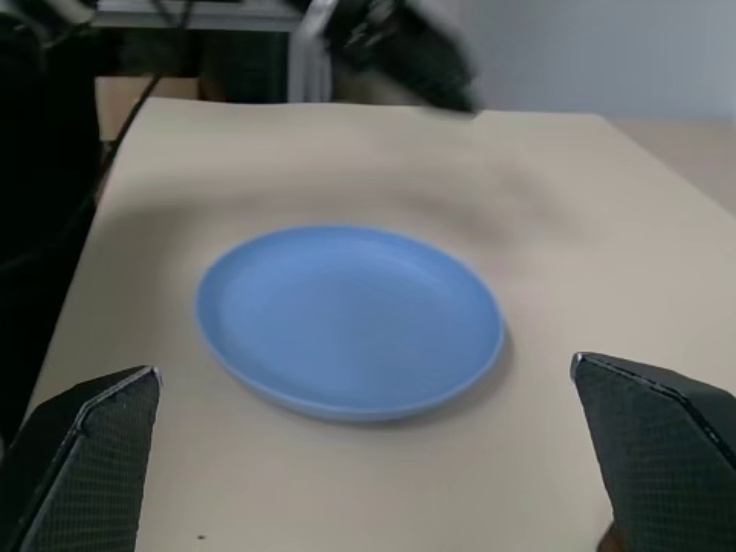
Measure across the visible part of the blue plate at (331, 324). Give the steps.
True size ≈ 18.3 cm
Edge pixels: (197, 324), (503, 324)
Size in pixels = 503 − 197 = 306 px
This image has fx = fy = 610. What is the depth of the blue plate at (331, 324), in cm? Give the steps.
Depth = focal length × true size / size in pixels = 610 × 18.3 / 306 = 36.5 cm
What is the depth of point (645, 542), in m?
0.080
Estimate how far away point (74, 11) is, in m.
0.352
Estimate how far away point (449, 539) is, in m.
0.273
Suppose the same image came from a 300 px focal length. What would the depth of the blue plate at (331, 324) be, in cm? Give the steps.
Depth = focal length × true size / size in pixels = 300 × 18.3 / 306 = 17.9 cm
